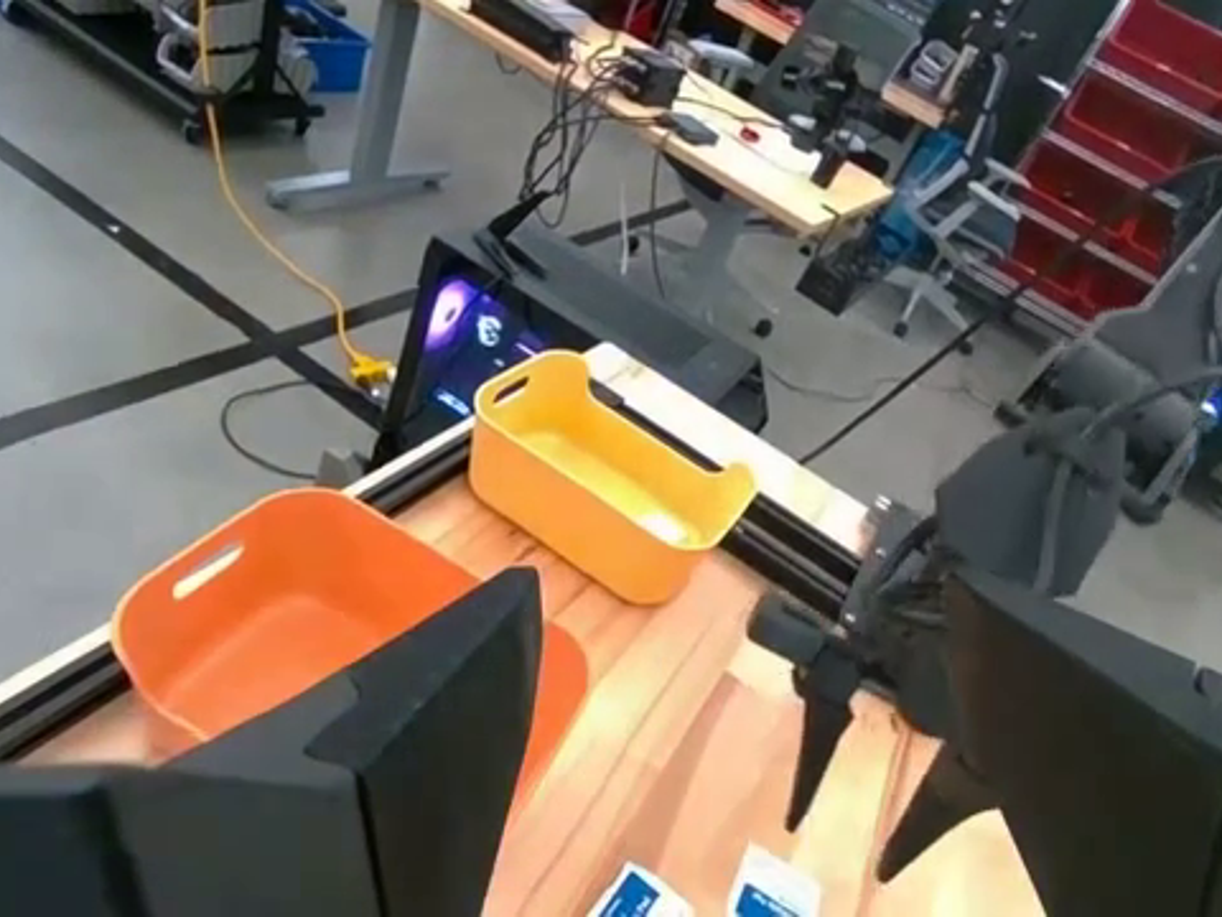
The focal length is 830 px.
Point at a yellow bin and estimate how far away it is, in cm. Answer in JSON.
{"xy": [556, 492], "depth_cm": 56.8}
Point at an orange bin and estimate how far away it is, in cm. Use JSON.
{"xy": [306, 582], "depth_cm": 48.0}
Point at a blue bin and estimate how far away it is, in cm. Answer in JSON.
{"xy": [337, 52], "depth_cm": 311.3}
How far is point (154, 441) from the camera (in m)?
1.636
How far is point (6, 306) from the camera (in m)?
1.747
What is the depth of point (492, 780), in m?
0.085
